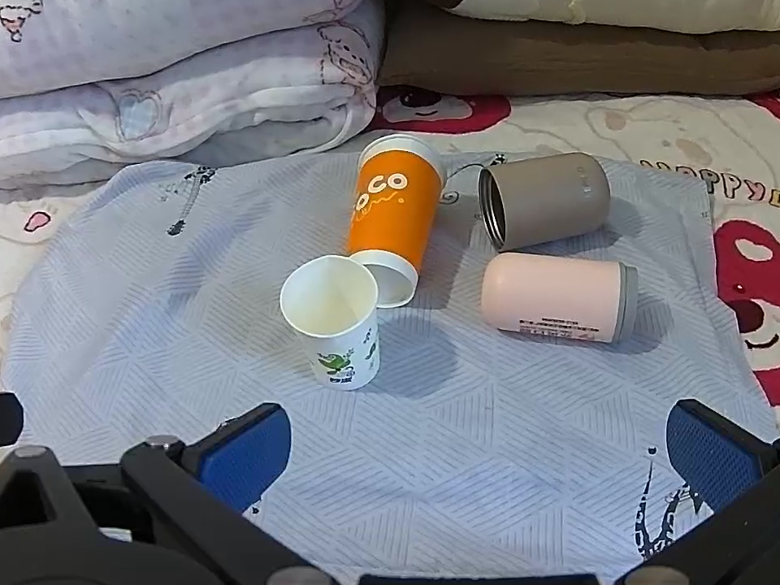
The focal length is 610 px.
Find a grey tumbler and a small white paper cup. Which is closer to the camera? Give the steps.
Grey tumbler: pixel (548, 200), depth: about 49.5 cm
Small white paper cup: pixel (336, 318), depth: about 39.1 cm
Compare the depths: 39.1 < 49.5
Answer: small white paper cup
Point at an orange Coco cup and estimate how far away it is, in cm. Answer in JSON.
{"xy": [393, 216], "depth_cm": 47.1}
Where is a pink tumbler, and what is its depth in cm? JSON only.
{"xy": [556, 297], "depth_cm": 43.2}
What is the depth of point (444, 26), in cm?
69.8
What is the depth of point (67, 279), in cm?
50.4
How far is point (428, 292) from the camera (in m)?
0.50
